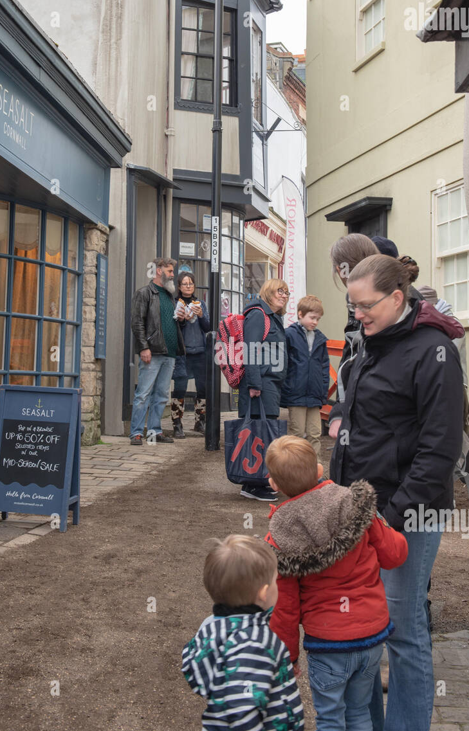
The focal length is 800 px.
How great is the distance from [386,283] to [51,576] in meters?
3.09

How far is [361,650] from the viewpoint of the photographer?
241 centimetres

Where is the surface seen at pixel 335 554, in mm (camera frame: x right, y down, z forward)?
(303, 567, 2374)

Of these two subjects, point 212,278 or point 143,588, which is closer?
point 143,588

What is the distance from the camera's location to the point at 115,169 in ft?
38.9

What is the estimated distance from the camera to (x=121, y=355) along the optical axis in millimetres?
11437

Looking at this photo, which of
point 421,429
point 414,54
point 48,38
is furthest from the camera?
point 414,54

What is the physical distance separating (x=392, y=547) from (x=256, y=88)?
14926 millimetres

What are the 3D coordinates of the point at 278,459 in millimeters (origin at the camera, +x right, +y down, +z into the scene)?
(138, 292, 2466)

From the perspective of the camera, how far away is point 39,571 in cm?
488

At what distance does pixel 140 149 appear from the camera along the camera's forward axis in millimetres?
12425

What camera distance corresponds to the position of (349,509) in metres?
2.41

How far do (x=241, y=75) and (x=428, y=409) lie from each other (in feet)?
44.9

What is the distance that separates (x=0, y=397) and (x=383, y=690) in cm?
375

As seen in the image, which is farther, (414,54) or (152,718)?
(414,54)

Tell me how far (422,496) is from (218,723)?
939 mm

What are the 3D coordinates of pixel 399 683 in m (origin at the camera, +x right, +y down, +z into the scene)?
(0.56, 1.08, 2.68)

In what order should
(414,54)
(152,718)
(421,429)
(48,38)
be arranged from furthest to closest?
1. (414,54)
2. (48,38)
3. (152,718)
4. (421,429)

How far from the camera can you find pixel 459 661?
3.85 m

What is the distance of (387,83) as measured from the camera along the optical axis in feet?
35.5

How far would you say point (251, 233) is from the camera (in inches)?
884

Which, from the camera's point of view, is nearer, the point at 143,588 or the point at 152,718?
the point at 152,718

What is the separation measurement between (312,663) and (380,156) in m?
9.62
